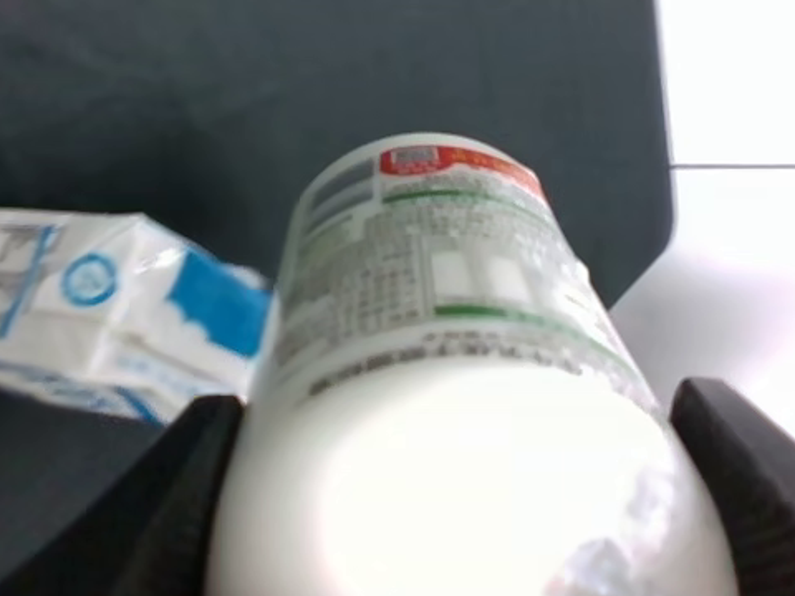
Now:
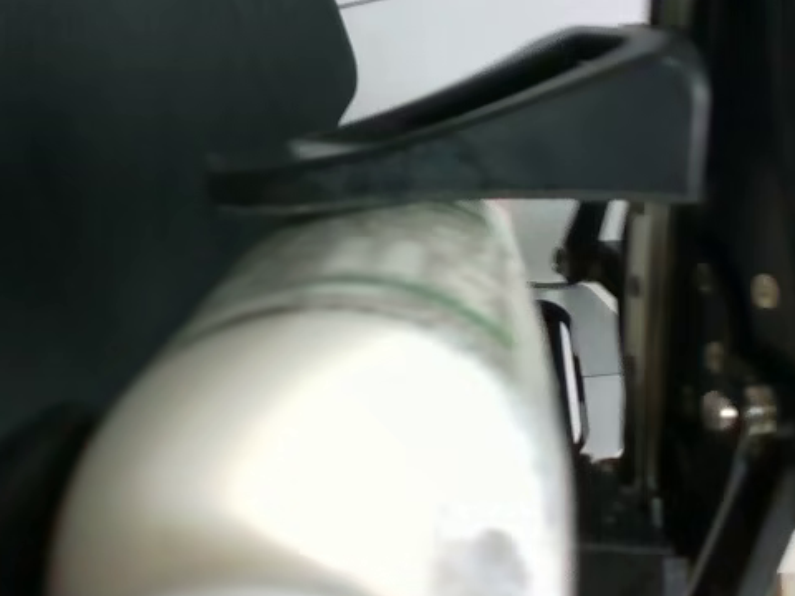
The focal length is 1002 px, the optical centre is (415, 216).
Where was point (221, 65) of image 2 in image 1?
[565, 195]
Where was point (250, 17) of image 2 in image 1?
[597, 161]
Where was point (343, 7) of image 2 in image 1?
[672, 169]
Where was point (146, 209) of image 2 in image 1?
hidden
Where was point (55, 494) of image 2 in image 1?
on the gripper
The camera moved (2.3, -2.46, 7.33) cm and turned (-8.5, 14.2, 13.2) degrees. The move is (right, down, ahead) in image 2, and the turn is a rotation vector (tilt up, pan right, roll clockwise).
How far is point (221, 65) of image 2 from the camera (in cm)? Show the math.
Same point in image 1: (565, 195)
Lens distortion: small
With the camera's turn undone = (565, 195) rotated by (8.5, -14.2, -13.2) degrees = (291, 40)
Disparity in x = 291 - 221 = 70 px
Pixels from centre = 291 - 415 = -124 px
Depth = (focal length * move right - pixels from centre * move ahead) / disparity = (1002 * 2.3 - (-124) * 7.33) / 70 = (2304.6 - (-908.92)) / 70 = 3213.52 / 70 = 45.9 cm
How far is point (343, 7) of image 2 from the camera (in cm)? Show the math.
Same point in image 1: (672, 169)
Lens distortion: small
With the camera's turn undone = (672, 169) rotated by (8.5, -14.2, -13.2) degrees = (388, -7)
Disparity in x = 388 - 343 = 45 px
Pixels from centre = 388 - 415 = -27 px
Depth = (focal length * move right - pixels from centre * move ahead) / disparity = (1002 * 2.3 - (-27) * 7.33) / 45 = (2304.6 - (-197.91)) / 45 = 2502.51 / 45 = 55.6 cm
